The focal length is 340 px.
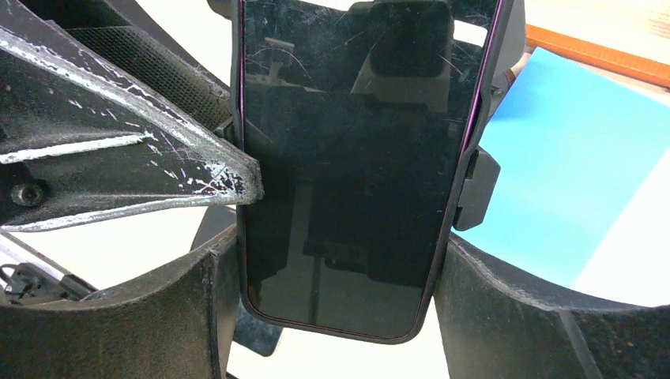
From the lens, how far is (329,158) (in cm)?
10.8

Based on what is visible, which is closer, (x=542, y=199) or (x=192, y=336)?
(x=192, y=336)

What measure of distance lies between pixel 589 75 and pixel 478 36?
0.368m

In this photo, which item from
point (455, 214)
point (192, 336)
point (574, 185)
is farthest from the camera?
point (574, 185)

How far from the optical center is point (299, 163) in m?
0.110

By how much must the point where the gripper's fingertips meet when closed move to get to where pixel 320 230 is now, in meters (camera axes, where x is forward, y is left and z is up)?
(-0.030, 0.006, 0.003)

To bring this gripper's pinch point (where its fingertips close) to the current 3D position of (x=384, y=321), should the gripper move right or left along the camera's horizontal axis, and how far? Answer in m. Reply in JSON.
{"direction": "right", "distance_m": 0.019}

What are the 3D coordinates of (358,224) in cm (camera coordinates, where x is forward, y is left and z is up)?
(11.7, -0.6, -1.0)

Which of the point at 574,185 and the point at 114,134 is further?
the point at 574,185

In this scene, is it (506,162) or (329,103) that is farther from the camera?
(506,162)

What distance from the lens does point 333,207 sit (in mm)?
115

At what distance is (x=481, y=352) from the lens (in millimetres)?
91

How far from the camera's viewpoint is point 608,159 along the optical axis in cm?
35.1

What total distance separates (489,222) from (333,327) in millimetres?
284

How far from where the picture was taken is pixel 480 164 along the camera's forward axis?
4.37 inches

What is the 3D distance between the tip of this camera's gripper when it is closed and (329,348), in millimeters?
285

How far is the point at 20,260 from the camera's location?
1.571 ft

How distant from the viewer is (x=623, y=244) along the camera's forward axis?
13.60 inches

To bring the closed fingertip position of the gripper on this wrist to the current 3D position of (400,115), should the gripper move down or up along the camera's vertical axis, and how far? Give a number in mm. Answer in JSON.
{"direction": "up", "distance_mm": 38}

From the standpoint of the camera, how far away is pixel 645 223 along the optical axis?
0.343m

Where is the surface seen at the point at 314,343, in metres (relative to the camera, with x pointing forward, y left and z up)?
(0.390, 0.030, -0.168)

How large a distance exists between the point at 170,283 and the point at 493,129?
0.375 m

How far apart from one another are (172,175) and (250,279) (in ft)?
0.166

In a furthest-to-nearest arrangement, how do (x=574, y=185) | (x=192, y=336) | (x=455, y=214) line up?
1. (x=574, y=185)
2. (x=455, y=214)
3. (x=192, y=336)

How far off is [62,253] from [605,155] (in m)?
0.686

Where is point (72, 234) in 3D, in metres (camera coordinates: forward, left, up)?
(0.475, 0.377, -0.054)

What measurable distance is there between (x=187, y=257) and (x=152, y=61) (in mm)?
68
